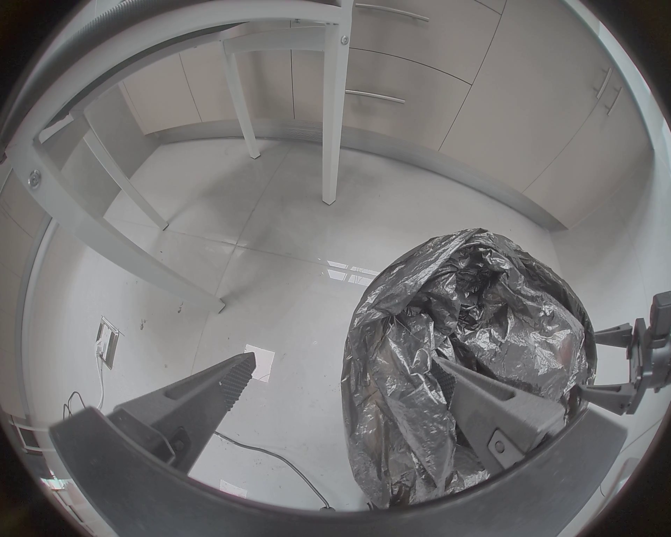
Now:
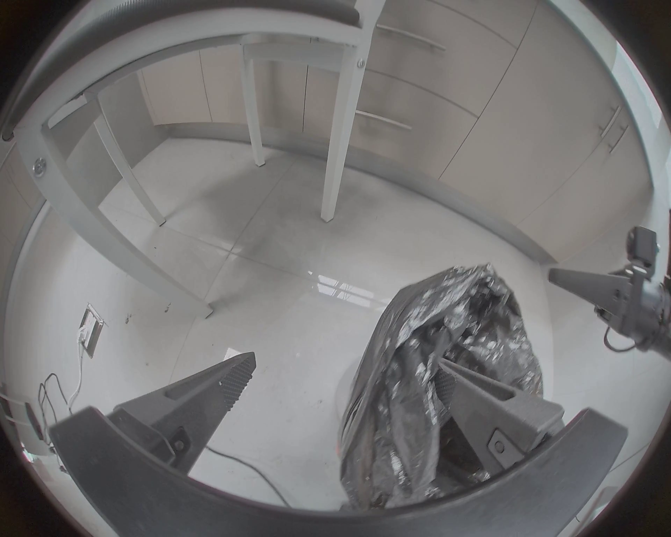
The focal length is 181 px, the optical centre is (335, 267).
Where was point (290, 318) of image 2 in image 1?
[302, 304]
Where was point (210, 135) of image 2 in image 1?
[201, 135]
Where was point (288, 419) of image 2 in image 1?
[310, 405]
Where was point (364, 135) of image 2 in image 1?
[357, 113]
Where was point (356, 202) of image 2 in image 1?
[357, 183]
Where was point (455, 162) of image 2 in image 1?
[453, 131]
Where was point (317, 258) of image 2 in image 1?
[323, 241]
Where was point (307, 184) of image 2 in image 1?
[305, 170]
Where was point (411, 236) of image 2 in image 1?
[416, 211]
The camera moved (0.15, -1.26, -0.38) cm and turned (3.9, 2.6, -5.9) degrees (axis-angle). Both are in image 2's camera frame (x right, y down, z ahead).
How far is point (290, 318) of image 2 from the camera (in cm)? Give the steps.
In image 1: (302, 304)
Lens distortion: small
Without the rotation = (302, 304) rotated by (-3.9, -2.6, 5.9) degrees = (288, 313)
Disparity in y = 313 − 318 = -5 px, too small to triangulate
Depth by eye ≈ 35.5 cm
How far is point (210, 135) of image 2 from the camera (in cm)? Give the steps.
In image 1: (201, 135)
Lens distortion: too large to triangulate
Depth by eye ≈ 57.6 cm
